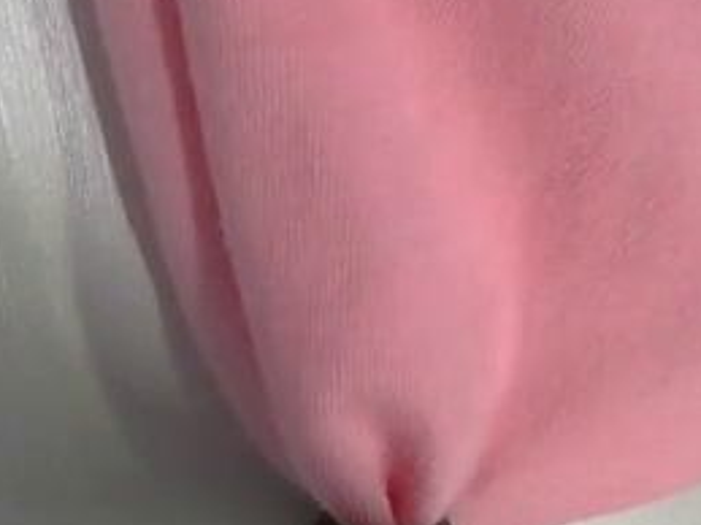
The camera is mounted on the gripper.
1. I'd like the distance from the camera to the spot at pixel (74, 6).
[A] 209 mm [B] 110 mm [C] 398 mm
B
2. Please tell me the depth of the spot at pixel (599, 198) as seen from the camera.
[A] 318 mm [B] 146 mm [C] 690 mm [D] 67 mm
B
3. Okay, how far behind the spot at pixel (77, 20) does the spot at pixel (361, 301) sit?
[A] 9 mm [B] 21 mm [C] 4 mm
B
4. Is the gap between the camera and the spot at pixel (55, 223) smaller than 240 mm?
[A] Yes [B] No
A
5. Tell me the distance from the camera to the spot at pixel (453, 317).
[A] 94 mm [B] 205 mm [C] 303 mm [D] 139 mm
D
